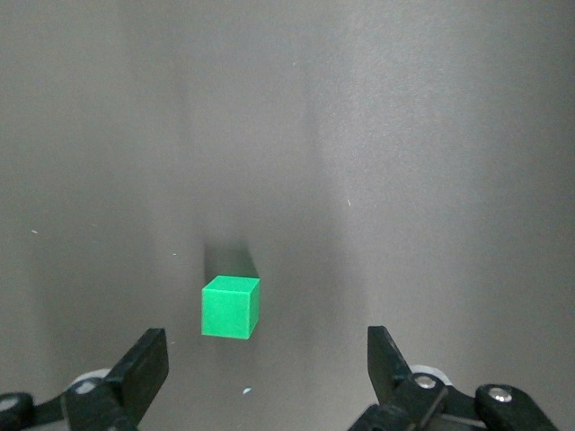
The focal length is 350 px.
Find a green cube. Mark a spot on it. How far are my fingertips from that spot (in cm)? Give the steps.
Where the fingertips would meet: pixel (268, 350), depth: about 16.4 cm
Green cube: pixel (230, 298), depth: about 24.5 cm
Ahead = object depth - fingertip depth = 24.5 - 16.4 = 8.1 cm
Right of the fingertips: about -3.2 cm
Down from the fingertips: about -0.6 cm
Distance = sqrt(ahead^2 + right^2 + down^2) = sqrt(8.1^2 + (-3.2)^2 + (-0.6)^2) = 8.7 cm
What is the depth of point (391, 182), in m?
0.26
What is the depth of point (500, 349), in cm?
26.2
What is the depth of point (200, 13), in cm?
25.6
